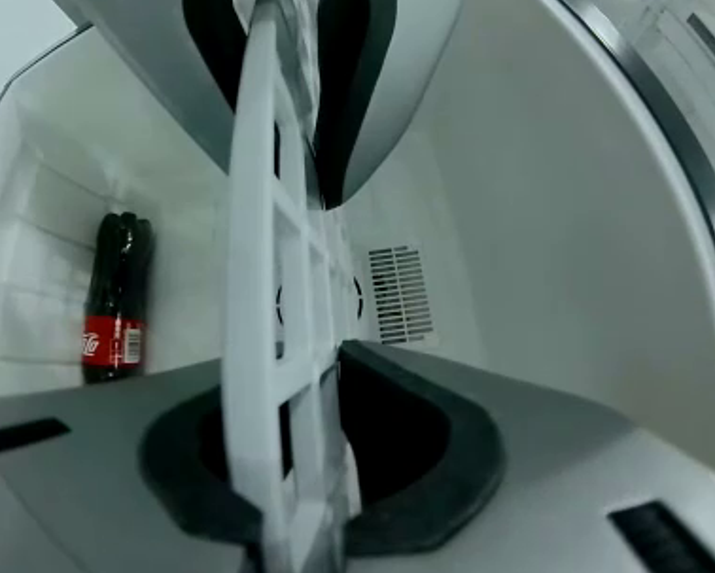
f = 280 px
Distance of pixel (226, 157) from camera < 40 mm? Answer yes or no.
no
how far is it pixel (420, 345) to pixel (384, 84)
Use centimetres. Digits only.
22.2
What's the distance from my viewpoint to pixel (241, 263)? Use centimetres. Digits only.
5.5
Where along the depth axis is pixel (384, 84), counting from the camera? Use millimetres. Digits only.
67
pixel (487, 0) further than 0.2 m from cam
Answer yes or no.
no
